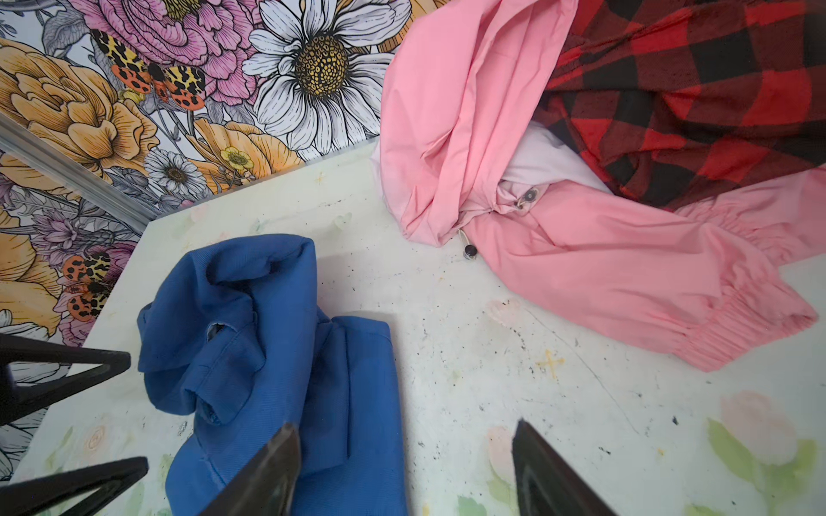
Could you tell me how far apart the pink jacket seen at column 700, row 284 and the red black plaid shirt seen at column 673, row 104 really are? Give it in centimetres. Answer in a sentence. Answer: I get 15.4 cm.
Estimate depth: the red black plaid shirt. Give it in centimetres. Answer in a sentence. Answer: It's roughly 25.4 cm from the lens.
